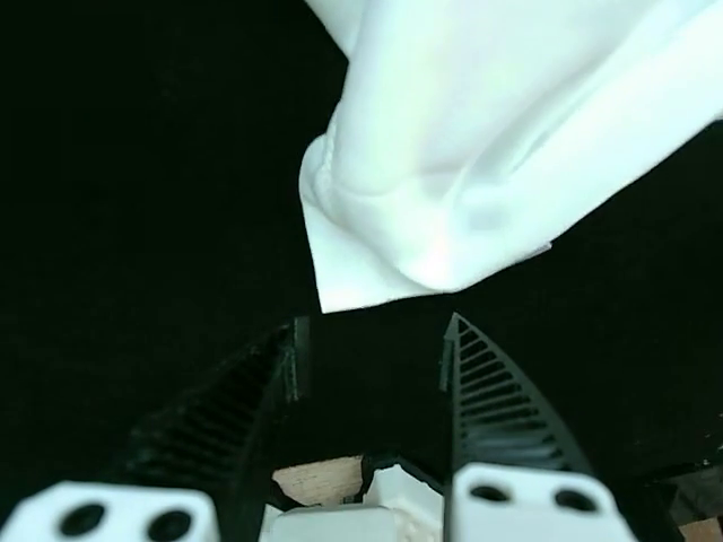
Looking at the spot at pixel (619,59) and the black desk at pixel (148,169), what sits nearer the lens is the spot at pixel (619,59).
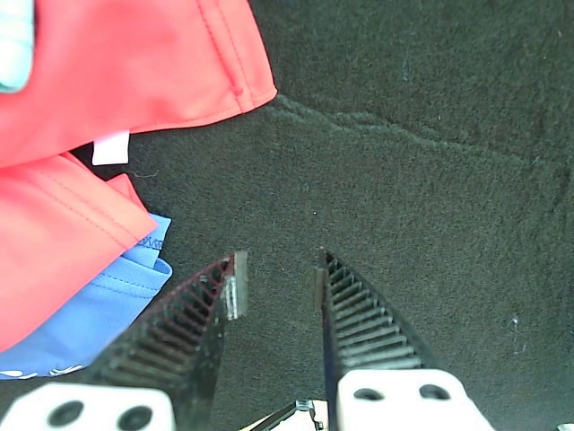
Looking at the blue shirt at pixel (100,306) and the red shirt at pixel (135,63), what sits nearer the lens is the red shirt.
